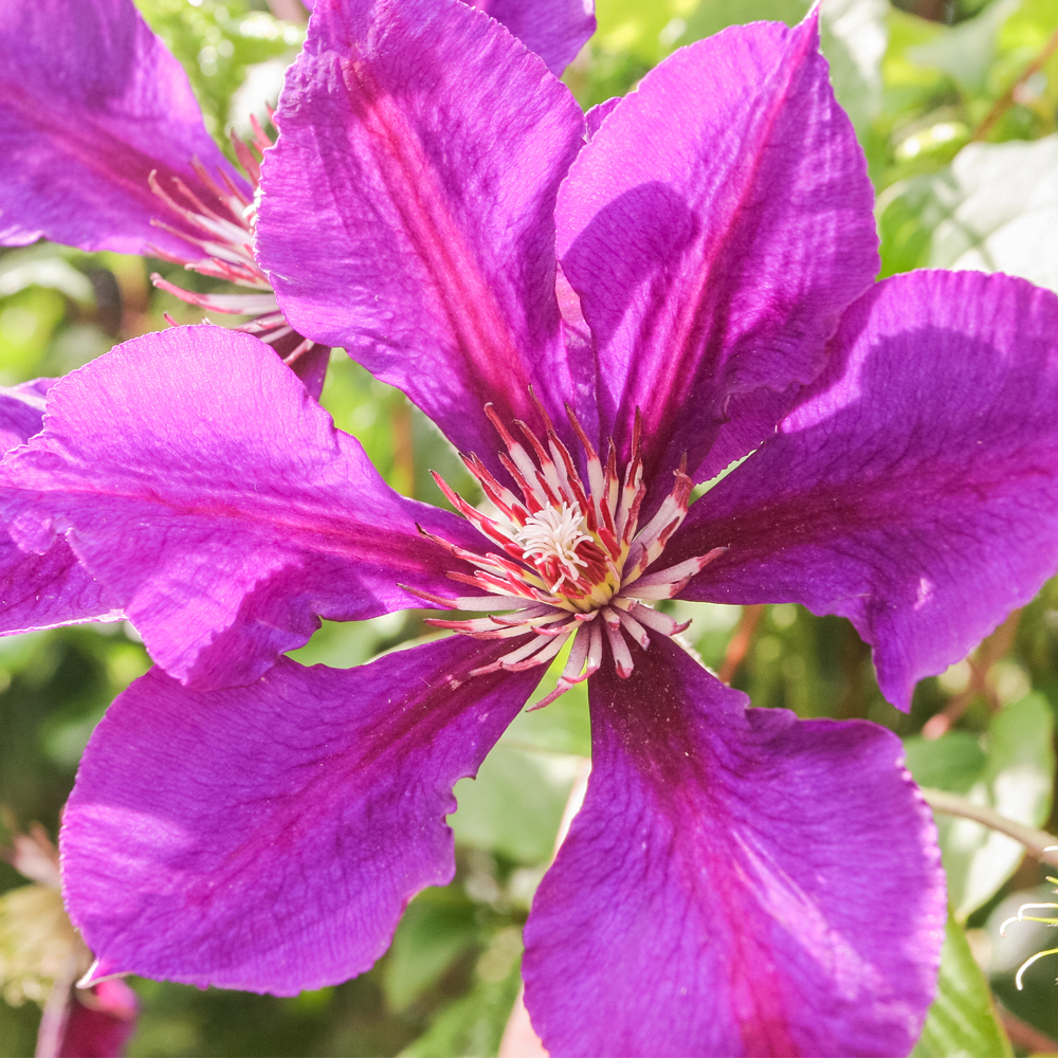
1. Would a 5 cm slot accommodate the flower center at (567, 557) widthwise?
yes
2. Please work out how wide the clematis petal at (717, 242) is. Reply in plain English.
Approximately 3.8 cm.
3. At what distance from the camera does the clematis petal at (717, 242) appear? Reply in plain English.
Depth: 19.6 cm.
